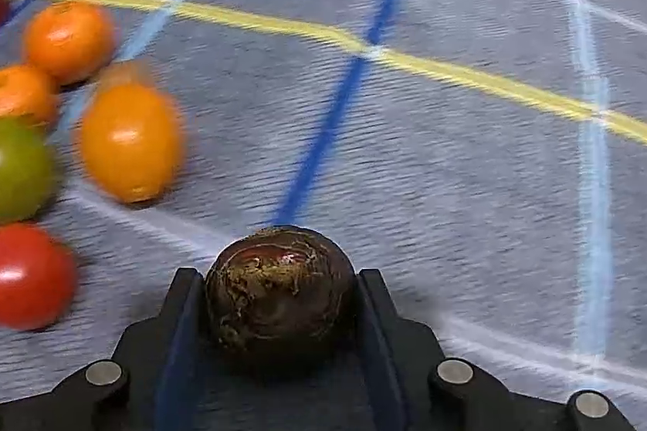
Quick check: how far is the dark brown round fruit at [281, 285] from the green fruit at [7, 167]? approx. 9.1 cm
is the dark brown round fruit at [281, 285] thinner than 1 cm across no
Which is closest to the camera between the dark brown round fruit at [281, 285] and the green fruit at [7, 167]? the dark brown round fruit
